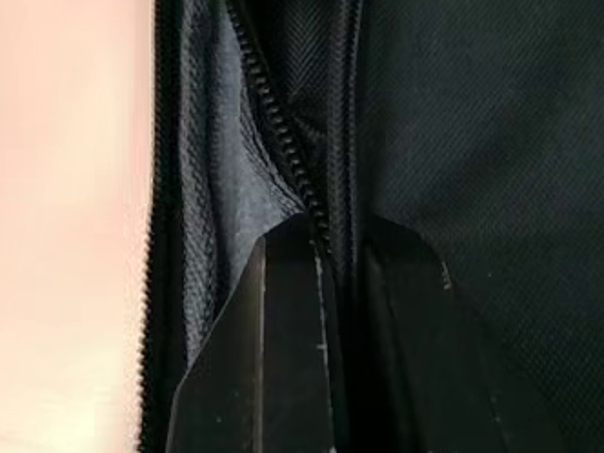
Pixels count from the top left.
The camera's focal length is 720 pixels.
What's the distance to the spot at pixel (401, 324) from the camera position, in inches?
Around 2.8 inches
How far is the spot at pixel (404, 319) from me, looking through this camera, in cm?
Around 7.0 centimeters
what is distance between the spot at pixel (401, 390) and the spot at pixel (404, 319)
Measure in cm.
Around 0.8 centimeters
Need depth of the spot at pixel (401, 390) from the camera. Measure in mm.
Around 65 millimeters
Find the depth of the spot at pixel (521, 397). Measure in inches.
Around 2.6 inches
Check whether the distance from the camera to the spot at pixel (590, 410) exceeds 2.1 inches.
Yes
